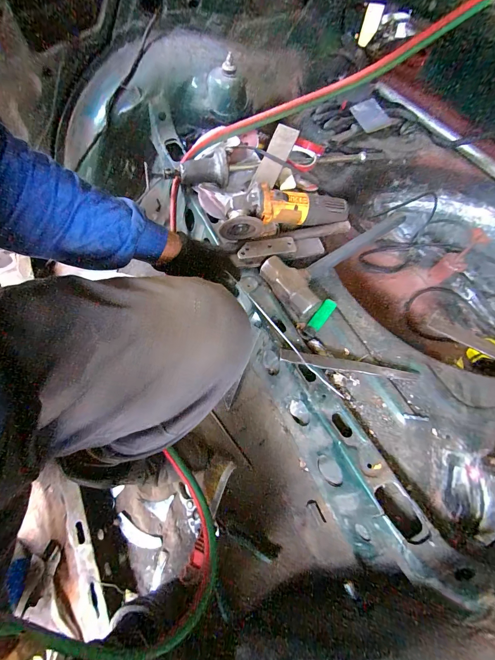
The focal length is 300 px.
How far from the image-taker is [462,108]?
100.6 centimetres

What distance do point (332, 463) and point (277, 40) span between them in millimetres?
1064

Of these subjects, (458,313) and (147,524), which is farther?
(458,313)

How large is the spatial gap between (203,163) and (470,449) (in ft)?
2.39

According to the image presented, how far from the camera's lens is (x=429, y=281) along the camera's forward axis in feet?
2.67

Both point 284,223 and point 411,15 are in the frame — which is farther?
point 411,15

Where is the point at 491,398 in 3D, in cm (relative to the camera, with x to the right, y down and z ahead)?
(39.4, 11.7, 53.9)

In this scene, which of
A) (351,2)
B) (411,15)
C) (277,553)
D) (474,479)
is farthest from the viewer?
(411,15)

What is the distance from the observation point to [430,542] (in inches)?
15.74

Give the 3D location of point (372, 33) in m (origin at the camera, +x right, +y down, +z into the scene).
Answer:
(0.543, -1.342, 1.489)

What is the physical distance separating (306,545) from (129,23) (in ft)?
3.87

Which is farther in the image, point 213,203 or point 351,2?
point 351,2

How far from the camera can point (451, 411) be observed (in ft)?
1.69

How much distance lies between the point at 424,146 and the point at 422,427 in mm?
795

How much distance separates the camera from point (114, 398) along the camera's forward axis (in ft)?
1.02

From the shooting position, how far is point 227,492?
60.5cm

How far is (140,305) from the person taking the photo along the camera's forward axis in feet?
0.99

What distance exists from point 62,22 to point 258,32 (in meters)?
0.49

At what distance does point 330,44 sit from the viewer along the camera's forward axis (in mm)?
937

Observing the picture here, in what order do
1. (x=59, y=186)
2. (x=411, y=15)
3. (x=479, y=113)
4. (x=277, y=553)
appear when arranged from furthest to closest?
(x=411, y=15) > (x=479, y=113) > (x=277, y=553) > (x=59, y=186)

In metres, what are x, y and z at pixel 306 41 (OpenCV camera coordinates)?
(0.149, -0.793, 0.885)

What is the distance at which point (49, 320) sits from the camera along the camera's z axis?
30.6cm

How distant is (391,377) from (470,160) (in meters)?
0.69
